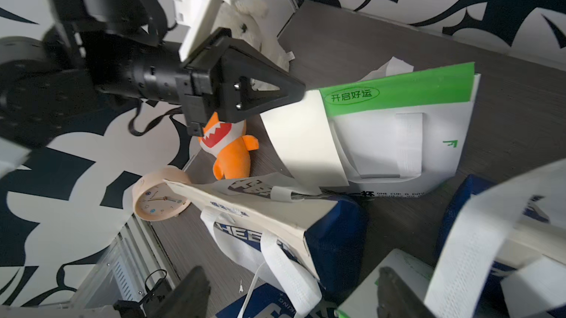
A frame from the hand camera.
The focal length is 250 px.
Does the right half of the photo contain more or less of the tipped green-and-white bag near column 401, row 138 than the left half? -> more
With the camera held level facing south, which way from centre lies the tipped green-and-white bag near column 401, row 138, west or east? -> west
